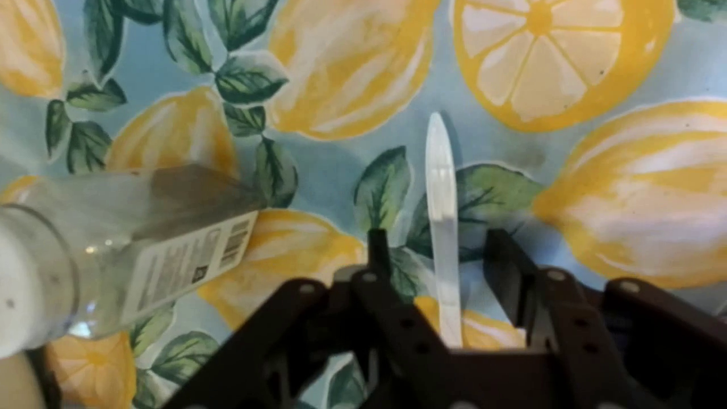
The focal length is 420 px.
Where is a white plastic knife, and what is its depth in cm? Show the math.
Position in the image: (443, 210)
Edge pixels: (430, 231), (457, 229)
Apparent size = √((457 - 430)² + (231 - 229)²) = 27 px
Actual size ≈ 1.1 cm
Depth = focal length × actual size / apparent size = 420 × 1.1 / 27 = 17.1 cm
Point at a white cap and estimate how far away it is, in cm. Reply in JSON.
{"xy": [19, 284], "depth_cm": 10.4}
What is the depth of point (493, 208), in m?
0.164
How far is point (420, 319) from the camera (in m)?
0.098
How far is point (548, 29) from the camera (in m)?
0.149
